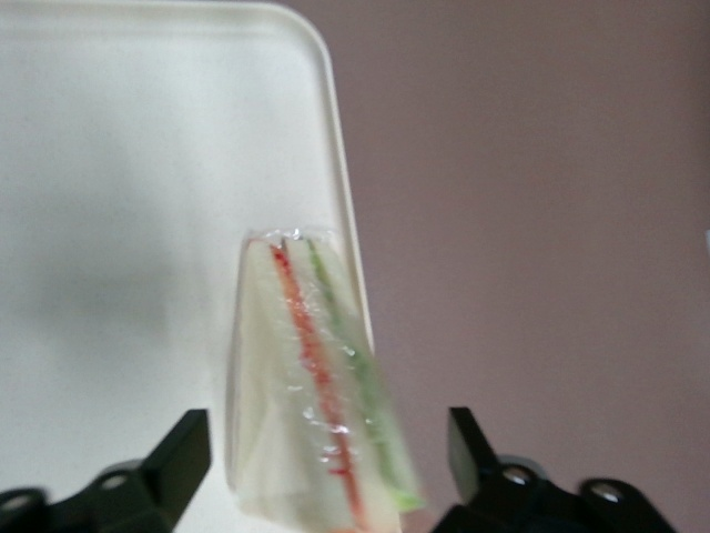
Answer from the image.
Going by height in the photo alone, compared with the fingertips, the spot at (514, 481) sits lower.
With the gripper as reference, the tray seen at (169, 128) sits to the left.
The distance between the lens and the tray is 22.9 cm.
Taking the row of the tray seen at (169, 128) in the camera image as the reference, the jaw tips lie below it.
